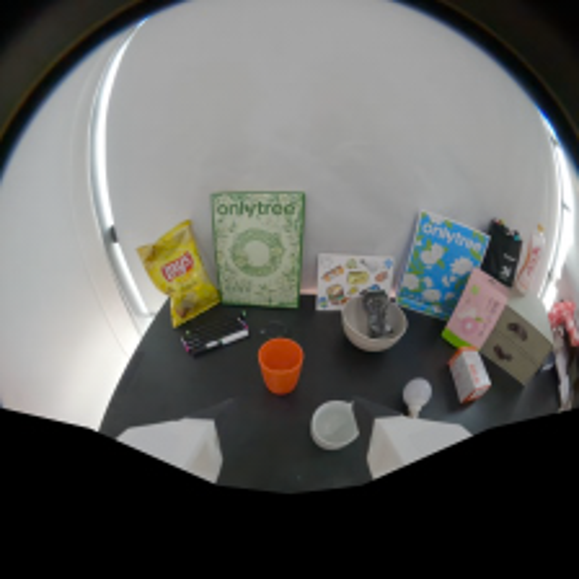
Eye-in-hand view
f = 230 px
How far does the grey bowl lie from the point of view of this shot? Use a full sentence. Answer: The range from the camera to the grey bowl is 0.415 metres.
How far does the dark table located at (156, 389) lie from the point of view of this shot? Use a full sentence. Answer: The range from the camera to the dark table is 0.369 metres.
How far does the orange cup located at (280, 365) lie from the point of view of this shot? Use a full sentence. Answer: The range from the camera to the orange cup located at (280, 365) is 0.414 metres.
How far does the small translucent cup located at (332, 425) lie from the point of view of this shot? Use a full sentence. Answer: The range from the camera to the small translucent cup located at (332, 425) is 0.324 metres.
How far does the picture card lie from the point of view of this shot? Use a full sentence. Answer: The range from the camera to the picture card is 0.563 metres.
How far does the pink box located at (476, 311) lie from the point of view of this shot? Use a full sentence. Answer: The range from the camera to the pink box located at (476, 311) is 0.408 metres.
